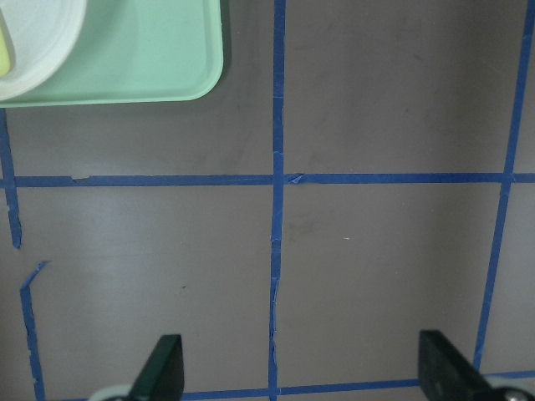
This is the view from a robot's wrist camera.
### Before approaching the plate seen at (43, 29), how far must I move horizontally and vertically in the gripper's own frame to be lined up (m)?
0.200 metres left, 0.183 metres up.

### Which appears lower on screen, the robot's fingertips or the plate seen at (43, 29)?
The robot's fingertips.

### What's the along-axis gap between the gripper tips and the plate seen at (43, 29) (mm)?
177 millimetres.

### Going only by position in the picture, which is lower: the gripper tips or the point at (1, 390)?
The point at (1, 390).

